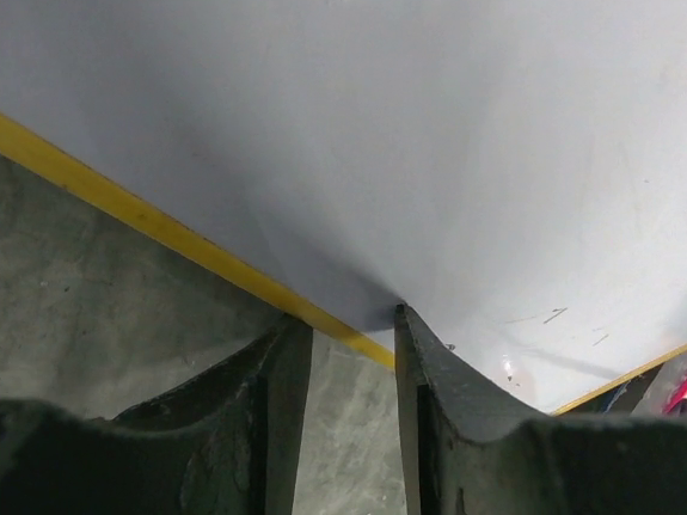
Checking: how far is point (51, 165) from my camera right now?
Along the camera's viewing axis, point (51, 165) is 10.0 centimeters out.
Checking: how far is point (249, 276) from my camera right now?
Along the camera's viewing axis, point (249, 276) is 13.3 centimeters out.
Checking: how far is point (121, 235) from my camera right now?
Along the camera's viewing axis, point (121, 235) is 11.3 centimeters out.
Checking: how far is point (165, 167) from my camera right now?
Along the camera's viewing axis, point (165, 167) is 11.2 centimeters out.
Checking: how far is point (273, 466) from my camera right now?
Along the camera's viewing axis, point (273, 466) is 9.3 centimeters out.
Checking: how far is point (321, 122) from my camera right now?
Along the camera's viewing axis, point (321, 122) is 12.2 centimeters out.
